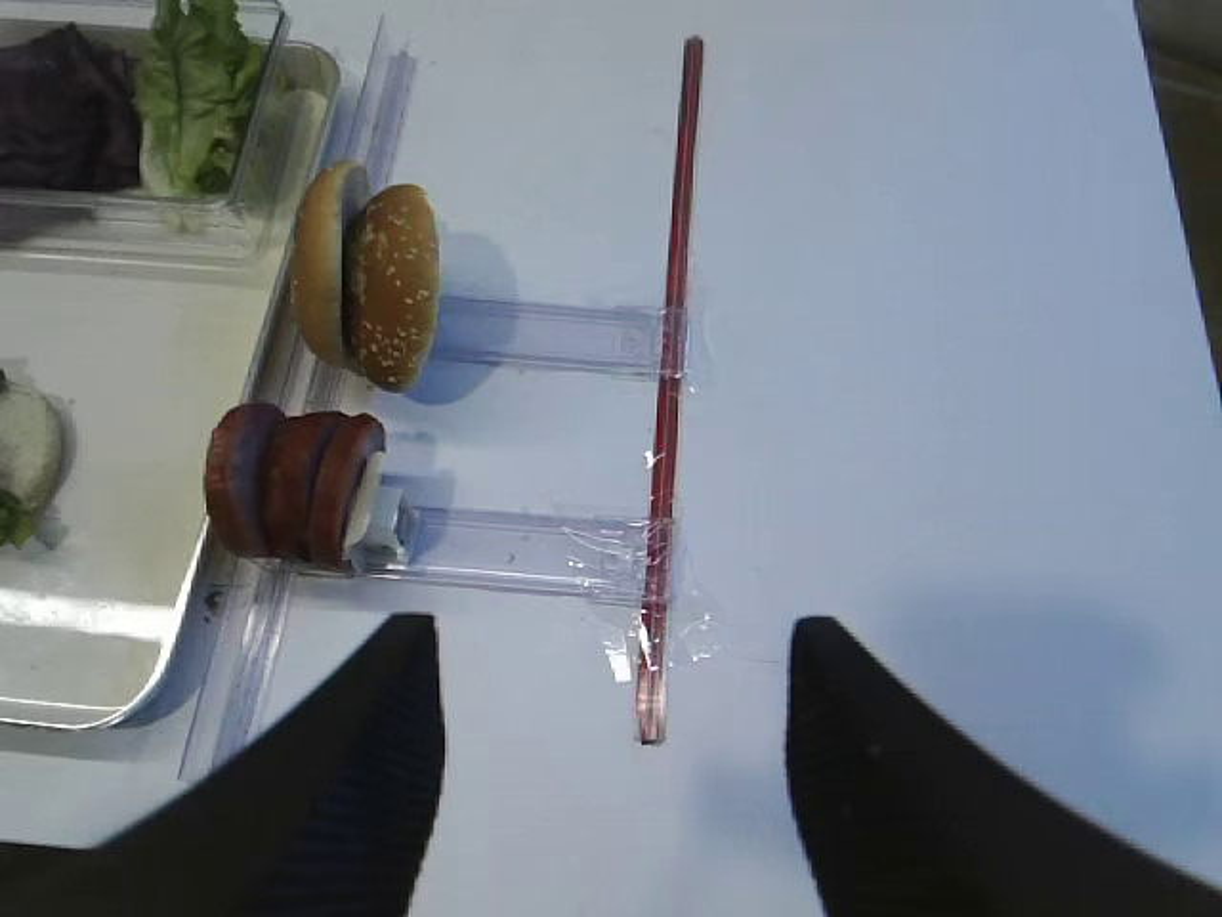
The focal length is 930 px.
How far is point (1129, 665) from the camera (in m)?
0.401
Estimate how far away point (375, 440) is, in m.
0.380
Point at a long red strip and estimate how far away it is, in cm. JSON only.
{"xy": [655, 602], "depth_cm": 40.8}
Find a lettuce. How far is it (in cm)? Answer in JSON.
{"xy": [197, 75], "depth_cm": 48.2}
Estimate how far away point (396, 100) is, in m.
0.529
